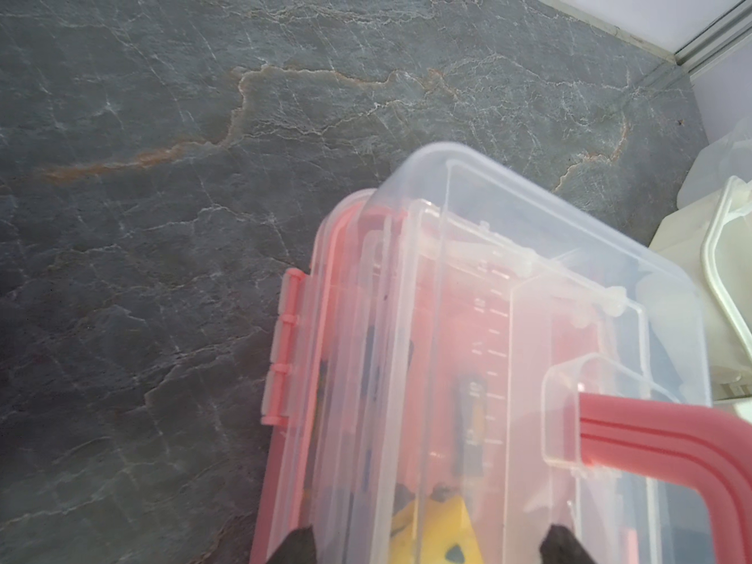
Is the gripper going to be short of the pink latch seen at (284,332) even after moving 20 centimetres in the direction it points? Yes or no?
no

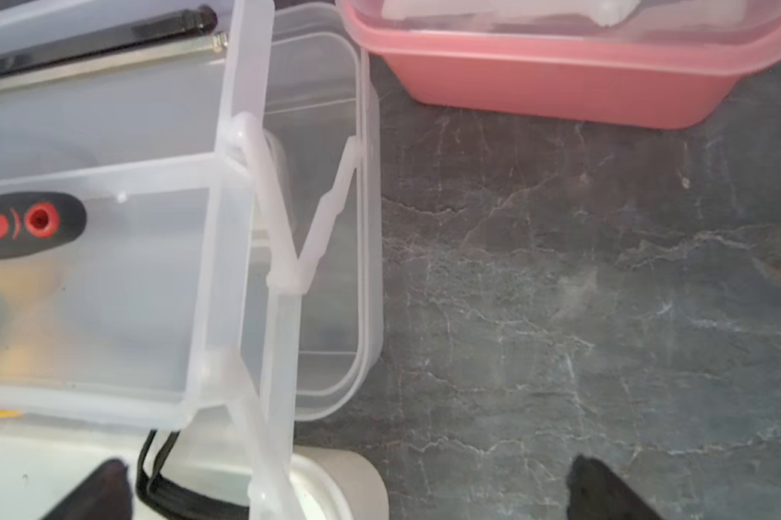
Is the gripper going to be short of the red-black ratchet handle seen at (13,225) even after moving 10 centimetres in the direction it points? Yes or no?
no

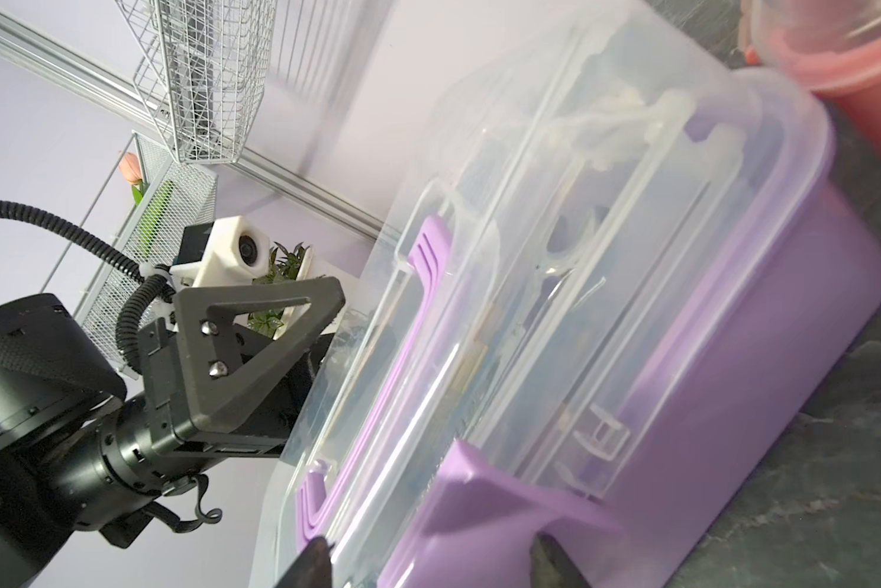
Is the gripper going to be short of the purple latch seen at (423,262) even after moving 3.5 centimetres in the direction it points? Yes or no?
yes

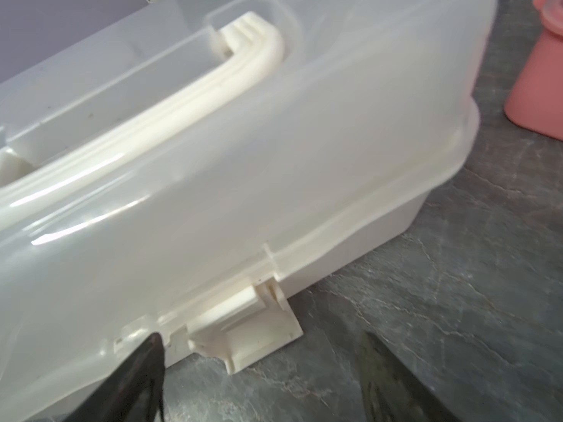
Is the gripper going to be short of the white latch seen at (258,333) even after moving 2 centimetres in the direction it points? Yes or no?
yes

